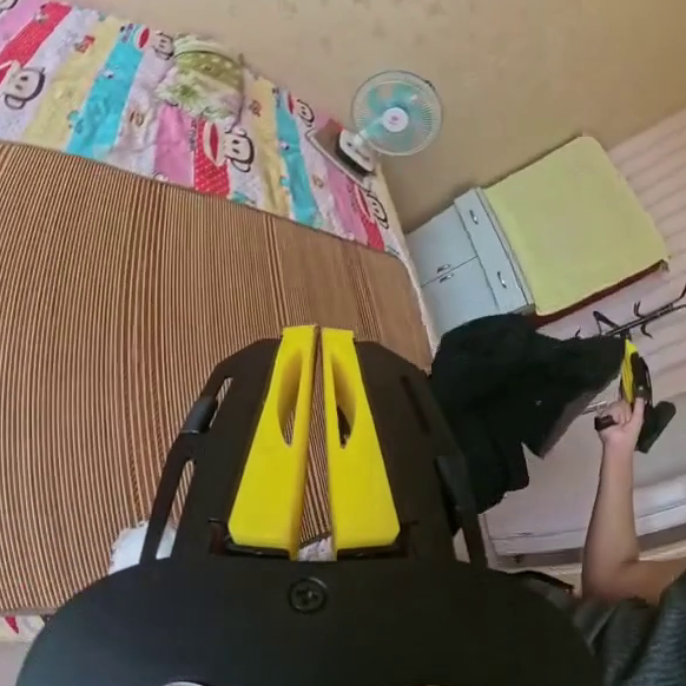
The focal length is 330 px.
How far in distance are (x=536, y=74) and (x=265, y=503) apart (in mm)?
1746

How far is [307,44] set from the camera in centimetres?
82.9

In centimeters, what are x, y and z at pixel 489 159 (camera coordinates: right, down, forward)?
(79.5, -96.7, 152.5)

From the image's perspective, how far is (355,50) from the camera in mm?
885

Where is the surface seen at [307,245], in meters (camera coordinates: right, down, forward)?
(-0.087, -0.239, 0.792)

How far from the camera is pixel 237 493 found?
0.066 metres

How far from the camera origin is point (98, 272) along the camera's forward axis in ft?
1.398

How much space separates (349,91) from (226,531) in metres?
1.398

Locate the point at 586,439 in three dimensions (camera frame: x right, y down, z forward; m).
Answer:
(1.463, 0.574, 1.645)

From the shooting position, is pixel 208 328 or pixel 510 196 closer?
pixel 208 328

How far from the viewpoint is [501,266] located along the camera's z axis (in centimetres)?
163.7

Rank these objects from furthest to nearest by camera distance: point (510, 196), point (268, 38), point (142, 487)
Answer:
point (510, 196), point (268, 38), point (142, 487)

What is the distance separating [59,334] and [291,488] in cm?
48.9

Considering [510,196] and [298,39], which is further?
[510,196]

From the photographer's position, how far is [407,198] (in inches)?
68.44

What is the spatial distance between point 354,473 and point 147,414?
46.7cm

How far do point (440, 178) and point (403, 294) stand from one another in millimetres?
997

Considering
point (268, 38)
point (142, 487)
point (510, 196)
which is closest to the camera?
point (142, 487)

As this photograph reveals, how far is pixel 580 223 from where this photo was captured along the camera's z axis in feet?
4.698

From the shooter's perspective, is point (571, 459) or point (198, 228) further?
point (571, 459)

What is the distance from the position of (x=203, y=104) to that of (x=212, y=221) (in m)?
0.371

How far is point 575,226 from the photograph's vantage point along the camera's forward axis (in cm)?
144.7

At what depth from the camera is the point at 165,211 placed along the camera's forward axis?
1.776ft
